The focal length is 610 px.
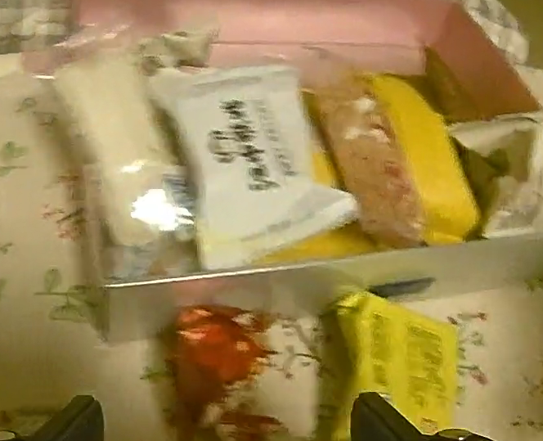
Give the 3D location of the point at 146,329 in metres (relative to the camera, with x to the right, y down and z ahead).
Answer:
(-0.048, 0.042, 0.230)

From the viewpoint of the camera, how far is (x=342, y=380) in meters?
0.247

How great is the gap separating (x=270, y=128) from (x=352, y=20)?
182mm

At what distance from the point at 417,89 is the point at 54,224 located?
19.0 centimetres

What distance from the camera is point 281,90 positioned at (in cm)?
24.1

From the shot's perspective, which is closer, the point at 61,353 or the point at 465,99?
the point at 61,353

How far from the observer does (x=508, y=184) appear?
0.889ft

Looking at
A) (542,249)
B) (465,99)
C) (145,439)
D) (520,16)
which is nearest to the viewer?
(145,439)

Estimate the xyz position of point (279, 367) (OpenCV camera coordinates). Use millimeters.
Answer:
(3, 60, 245)

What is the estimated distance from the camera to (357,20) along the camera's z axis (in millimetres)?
379

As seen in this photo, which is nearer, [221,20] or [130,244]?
[130,244]

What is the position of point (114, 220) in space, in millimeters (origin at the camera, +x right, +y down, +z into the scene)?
(-58, 0, 222)

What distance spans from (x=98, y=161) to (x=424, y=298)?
15.5 cm

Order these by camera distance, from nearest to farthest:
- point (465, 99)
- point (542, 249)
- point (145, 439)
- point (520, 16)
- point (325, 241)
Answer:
point (145, 439) → point (325, 241) → point (542, 249) → point (465, 99) → point (520, 16)

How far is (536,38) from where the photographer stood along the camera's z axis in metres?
1.213

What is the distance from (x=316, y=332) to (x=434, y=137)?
106mm

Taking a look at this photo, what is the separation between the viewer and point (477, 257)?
0.258 meters

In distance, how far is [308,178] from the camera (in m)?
0.221

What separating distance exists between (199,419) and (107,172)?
97 millimetres

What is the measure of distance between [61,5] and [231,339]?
219mm

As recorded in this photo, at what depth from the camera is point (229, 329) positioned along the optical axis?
217 millimetres

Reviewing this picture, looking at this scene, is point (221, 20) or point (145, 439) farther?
point (221, 20)

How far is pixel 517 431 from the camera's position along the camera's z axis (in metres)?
0.244
